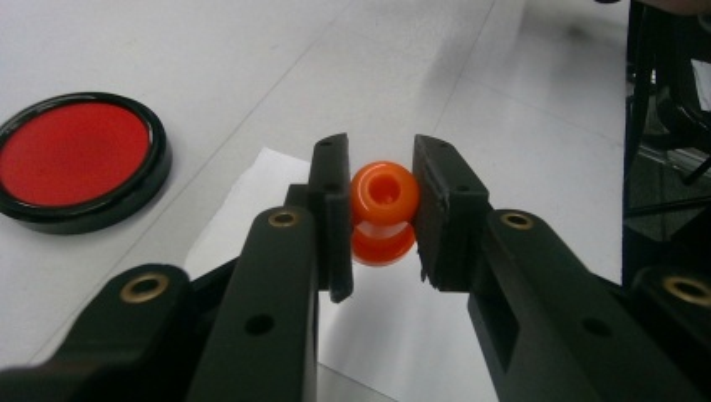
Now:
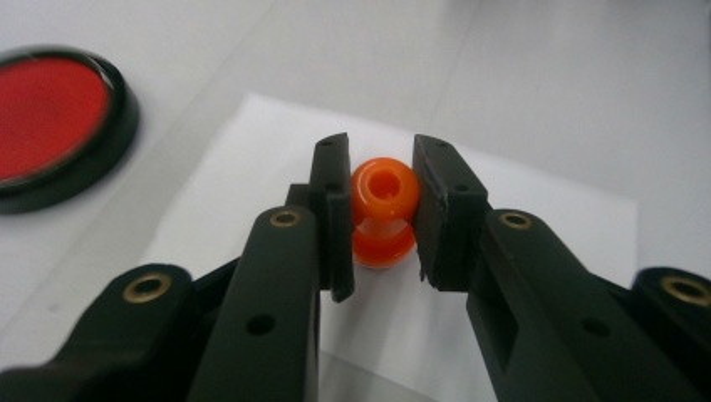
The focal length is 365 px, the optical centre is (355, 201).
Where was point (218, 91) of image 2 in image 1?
[241, 141]
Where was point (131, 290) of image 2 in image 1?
on the gripper
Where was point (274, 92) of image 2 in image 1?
[287, 146]
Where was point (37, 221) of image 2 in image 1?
[83, 243]
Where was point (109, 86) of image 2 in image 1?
[151, 130]
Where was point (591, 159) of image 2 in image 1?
hidden
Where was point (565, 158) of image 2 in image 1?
hidden
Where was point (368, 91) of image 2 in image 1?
[365, 151]
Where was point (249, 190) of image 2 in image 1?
hidden
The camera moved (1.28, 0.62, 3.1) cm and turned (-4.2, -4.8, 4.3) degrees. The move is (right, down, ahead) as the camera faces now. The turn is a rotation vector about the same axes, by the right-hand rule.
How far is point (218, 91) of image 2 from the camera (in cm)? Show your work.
In image 1: (241, 141)
Lens distortion: small
Corrected for the turn = (241, 141) rotated by (4.2, 4.8, -4.3) degrees = (267, 122)
Parallax in x = 267 - 218 = 49 px
Pixels from centre = 267 - 355 = -88 px
Depth = (focal length × move right - pixels from centre × move ahead) / parallax = (365 × 1.28 - (-88) × 3.1) / 49 = (467.2 - (-272.8)) / 49 = 740 / 49 = 15.1 cm
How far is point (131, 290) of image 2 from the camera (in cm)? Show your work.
In image 1: it moves with the camera, so can't triangulate
Depth ≈ 5.6 cm
